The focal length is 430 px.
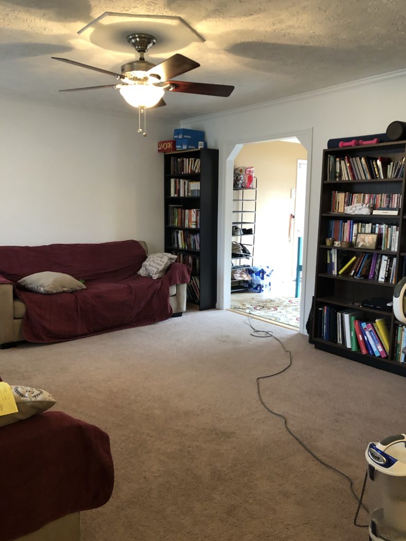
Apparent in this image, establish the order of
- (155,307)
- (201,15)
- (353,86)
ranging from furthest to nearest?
(155,307) > (353,86) > (201,15)

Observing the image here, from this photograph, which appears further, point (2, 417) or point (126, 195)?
point (126, 195)

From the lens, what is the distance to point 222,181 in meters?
5.29

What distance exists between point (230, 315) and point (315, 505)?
10.9 feet

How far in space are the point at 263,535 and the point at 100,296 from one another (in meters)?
2.94

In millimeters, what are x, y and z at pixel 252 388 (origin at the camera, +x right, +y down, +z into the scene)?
(364, 867, 3159)

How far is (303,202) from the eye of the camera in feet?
24.0

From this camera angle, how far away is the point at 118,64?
3.40 metres

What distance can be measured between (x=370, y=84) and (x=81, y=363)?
3427mm

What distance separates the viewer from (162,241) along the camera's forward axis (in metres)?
5.94

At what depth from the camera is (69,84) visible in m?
4.00

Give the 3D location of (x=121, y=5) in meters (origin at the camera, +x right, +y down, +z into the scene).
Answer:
(-0.45, -1.45, 2.35)

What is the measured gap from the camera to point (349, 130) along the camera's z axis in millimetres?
3941

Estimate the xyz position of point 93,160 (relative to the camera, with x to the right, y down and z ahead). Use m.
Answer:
(-1.32, -1.32, 5.17)

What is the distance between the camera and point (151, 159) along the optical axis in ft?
18.6

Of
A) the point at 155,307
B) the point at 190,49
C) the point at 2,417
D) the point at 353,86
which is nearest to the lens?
the point at 2,417

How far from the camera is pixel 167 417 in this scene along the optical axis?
8.95 feet

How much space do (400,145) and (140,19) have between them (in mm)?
2194

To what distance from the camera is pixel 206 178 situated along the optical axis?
17.1 ft

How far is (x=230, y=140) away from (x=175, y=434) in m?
3.66

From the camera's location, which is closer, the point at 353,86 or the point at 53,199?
the point at 353,86

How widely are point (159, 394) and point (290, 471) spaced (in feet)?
3.77
